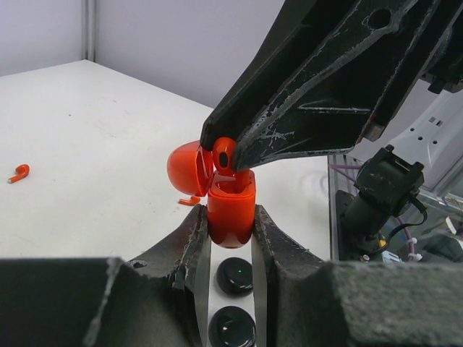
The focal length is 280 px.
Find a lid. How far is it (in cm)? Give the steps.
Location: (190, 165)
Endpoints: (190, 142), (190, 194)
Apparent size = 194 - 142 = 52 px
Actual size ≈ 2.3 cm
Depth = focal length * actual size / apparent size = 280 * 2.3 / 52 = 12.4 cm
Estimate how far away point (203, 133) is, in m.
0.120
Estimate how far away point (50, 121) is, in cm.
49.1
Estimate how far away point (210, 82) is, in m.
0.756
